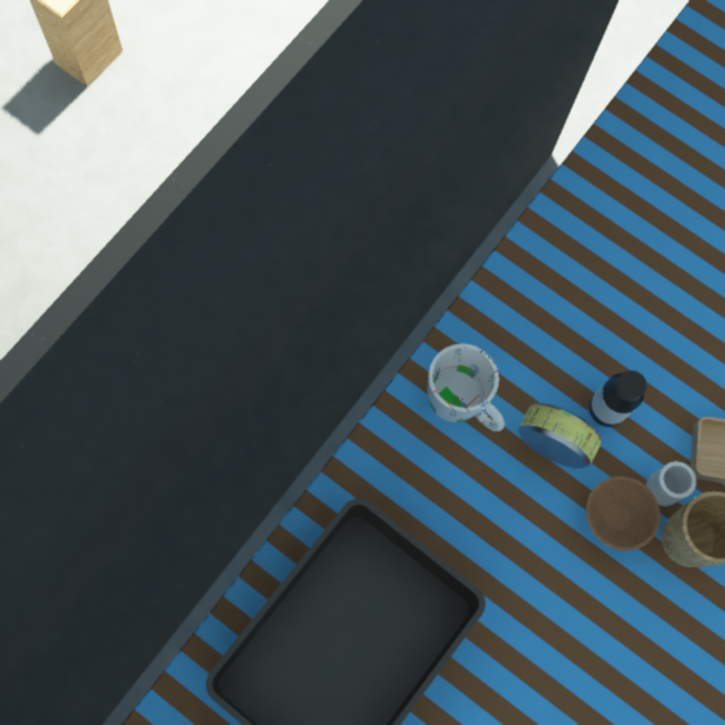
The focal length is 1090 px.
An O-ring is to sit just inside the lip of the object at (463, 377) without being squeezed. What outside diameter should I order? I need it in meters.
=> 0.07
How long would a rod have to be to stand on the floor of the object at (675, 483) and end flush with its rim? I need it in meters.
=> 0.05
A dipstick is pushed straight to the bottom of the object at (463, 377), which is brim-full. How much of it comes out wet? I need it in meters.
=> 0.07
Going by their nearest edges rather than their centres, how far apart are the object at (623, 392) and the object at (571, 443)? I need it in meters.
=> 0.03
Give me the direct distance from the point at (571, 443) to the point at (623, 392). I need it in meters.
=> 0.07
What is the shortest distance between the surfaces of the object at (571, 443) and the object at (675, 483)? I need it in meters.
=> 0.07
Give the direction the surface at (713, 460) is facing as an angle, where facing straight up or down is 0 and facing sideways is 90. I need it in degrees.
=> 0
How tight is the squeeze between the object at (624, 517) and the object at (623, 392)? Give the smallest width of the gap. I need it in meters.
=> 0.06
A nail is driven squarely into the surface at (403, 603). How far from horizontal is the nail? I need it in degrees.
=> 90
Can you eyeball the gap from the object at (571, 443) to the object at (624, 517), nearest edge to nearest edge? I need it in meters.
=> 0.02
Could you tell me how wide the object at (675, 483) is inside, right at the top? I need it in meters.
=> 0.03
